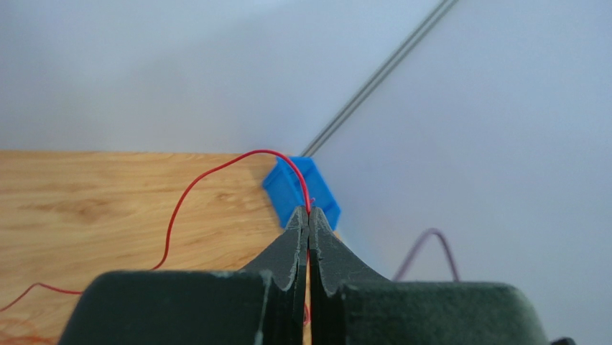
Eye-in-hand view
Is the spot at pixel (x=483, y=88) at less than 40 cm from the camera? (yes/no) No
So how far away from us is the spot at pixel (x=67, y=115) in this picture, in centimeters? Approximately 58.2 cm
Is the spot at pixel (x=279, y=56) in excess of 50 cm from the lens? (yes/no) Yes
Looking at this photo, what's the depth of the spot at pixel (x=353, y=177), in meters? Approximately 1.075 m
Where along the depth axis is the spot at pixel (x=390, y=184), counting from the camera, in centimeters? Approximately 98.5 cm
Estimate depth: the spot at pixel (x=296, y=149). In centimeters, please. Approximately 114.2 cm
